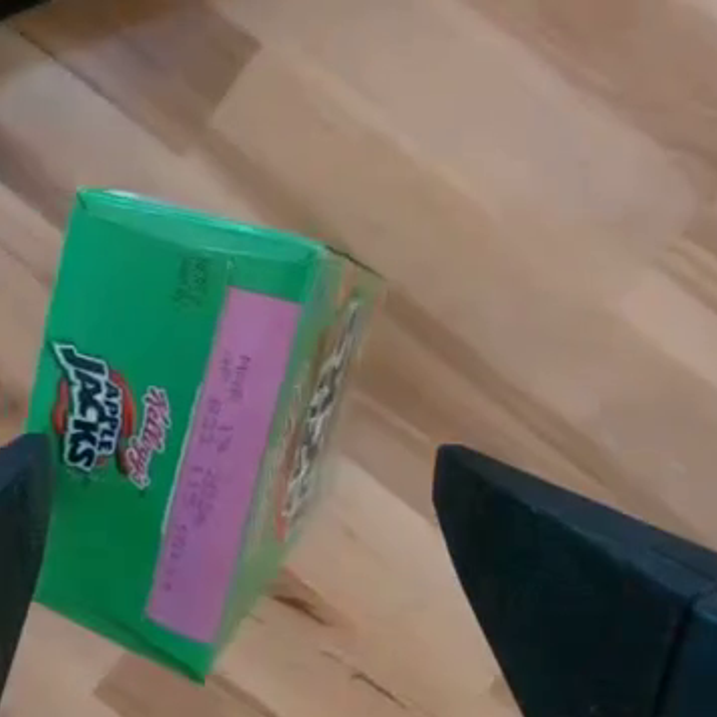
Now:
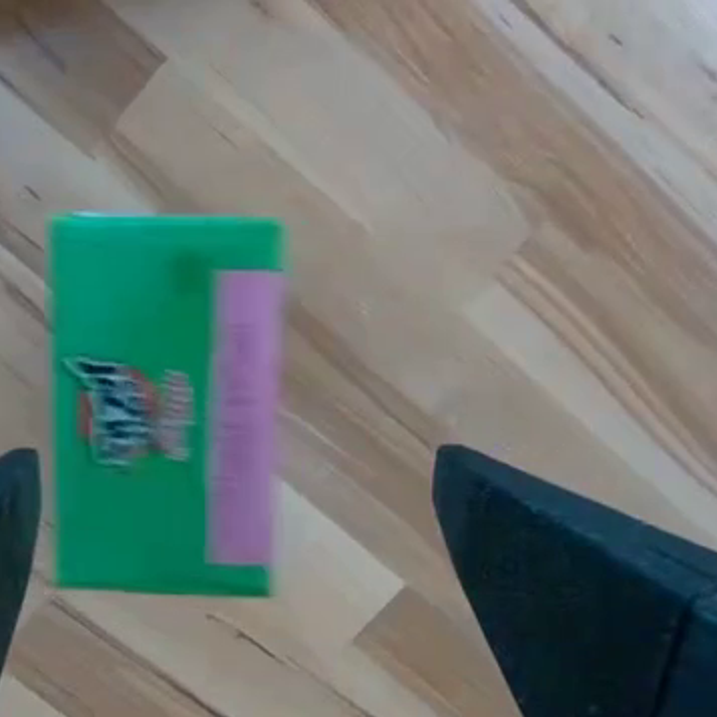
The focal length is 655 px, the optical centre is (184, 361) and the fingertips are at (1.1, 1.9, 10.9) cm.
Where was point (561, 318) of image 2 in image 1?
out of view
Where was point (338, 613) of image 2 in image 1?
[475, 657]
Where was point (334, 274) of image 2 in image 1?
[458, 273]
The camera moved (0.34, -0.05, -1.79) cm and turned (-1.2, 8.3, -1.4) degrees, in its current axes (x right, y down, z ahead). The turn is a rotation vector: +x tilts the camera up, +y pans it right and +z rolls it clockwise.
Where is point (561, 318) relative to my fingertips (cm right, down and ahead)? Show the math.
In image 1: out of view, so can't triangulate
Depth by eye: about 23.3 cm
Right of the camera = (x - centre x) * depth / focal length = (561 - 184) * 23.3 / 655 = 13.4 cm
Down from the camera = (y - centre y) * depth / focal length = (318 - 361) * 23.3 / 655 = -1.5 cm
From the fingertips = (right, down, depth) - fingertips = (13.4, -1.5, 23.3) - (1.1, 1.9, 10.9) = (12.3, -3.4, 12.4) cm
Would closing now pinch that exact spot? no
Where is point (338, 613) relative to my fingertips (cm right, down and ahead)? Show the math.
In image 1: (475, 657)
Lens distortion: small, but the shift is too small to rely on once the turn is undone
Depth by eye: about 25.1 cm
Right of the camera = (x - centre x) * depth / focal length = (338 - 184) * 25.1 / 655 = 5.9 cm
Down from the camera = (y - centre y) * depth / focal length = (613 - 361) * 25.1 / 655 = 9.7 cm
From the fingertips = (right, down, depth) - fingertips = (5.9, 9.7, 25.1) - (1.1, 1.9, 10.9) = (4.8, 7.8, 14.2) cm
Would closing now pinch that exact spot? no
